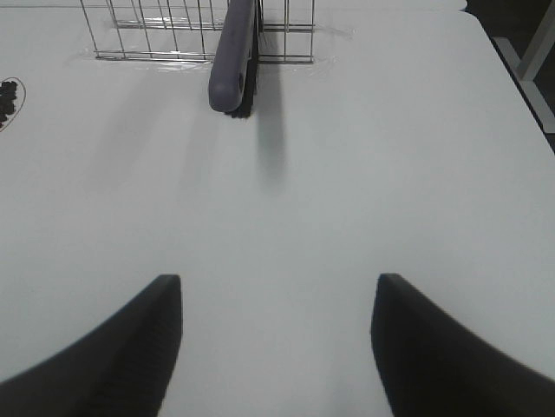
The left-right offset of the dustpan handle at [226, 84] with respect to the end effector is 4 cm to the left.
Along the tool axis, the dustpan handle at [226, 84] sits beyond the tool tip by 26 cm.
